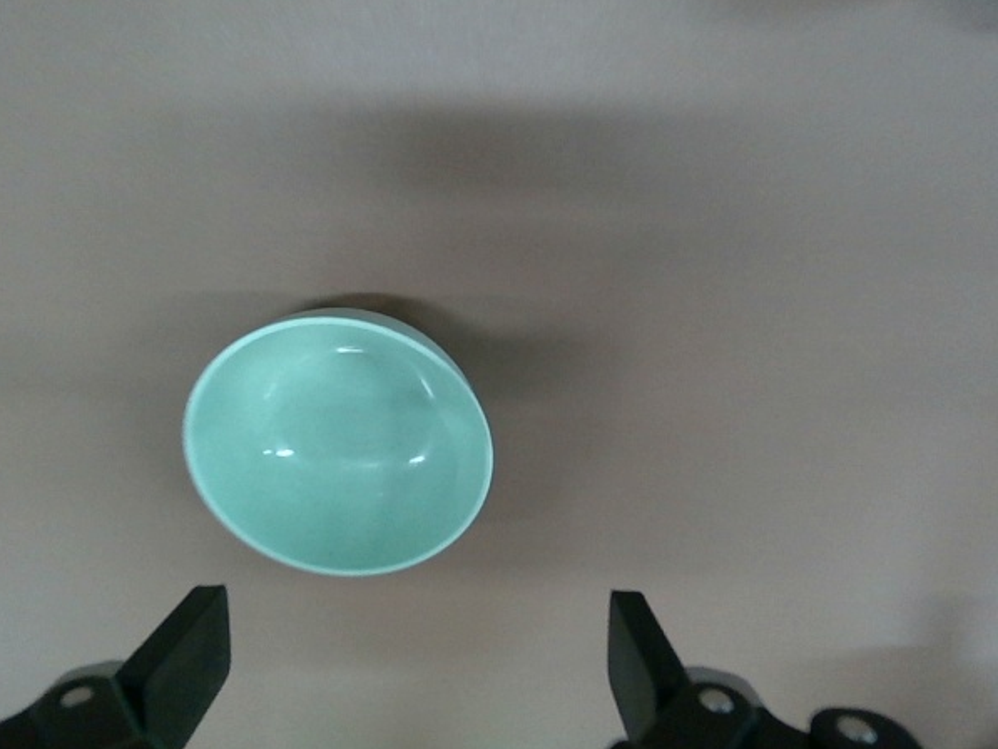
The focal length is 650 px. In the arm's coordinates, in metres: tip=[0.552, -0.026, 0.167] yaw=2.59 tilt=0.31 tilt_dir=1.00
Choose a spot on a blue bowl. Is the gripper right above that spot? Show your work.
Blue bowl: pixel (338, 442)
Spot straight below the gripper: (442, 344)
Error right in the picture ≈ -0.056 m
Error up in the picture ≈ -0.052 m
Picture right, in the arm's axes = (cos(yaw), sin(yaw)) = (cos(2.59), sin(2.59)) = (-0.852, 0.524)
Picture up, in the arm's axes = (-sin(yaw), cos(yaw)) = (-0.524, -0.852)
Move = error right × picture right + error up × picture up = -0.056 × (-0.852, 0.524) + (-0.052) × (-0.524, -0.852) = (0.075, 0.015) m
New position = tip + move = (0.552, -0.026) + (0.075, 0.015) = (0.627, -0.011) m
Length of the move = √(0.075² + 0.015²) = 0.076 m
Lined up (within 0.02 m)? 0.076 ≥ 0.02, so no
